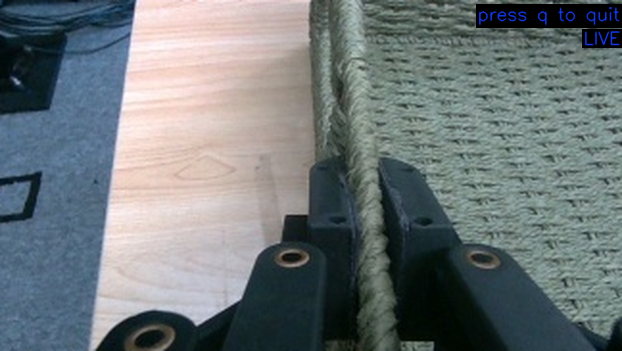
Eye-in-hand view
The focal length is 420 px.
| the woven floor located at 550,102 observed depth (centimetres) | 25.3 |
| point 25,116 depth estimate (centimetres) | 104.4 |
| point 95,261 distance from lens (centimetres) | 82.1 |
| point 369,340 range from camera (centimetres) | 7.3 |
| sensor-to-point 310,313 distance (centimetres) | 6.1 |
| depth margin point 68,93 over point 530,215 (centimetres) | 88.8 |
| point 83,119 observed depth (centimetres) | 104.3 |
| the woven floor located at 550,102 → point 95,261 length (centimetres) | 83.2 |
